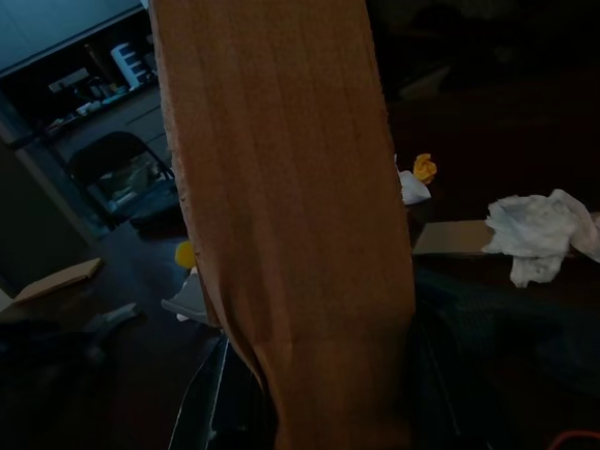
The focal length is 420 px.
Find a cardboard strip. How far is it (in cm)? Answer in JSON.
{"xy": [284, 237], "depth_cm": 7.4}
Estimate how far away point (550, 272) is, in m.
0.232
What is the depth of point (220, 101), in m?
0.072
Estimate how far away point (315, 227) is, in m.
0.075
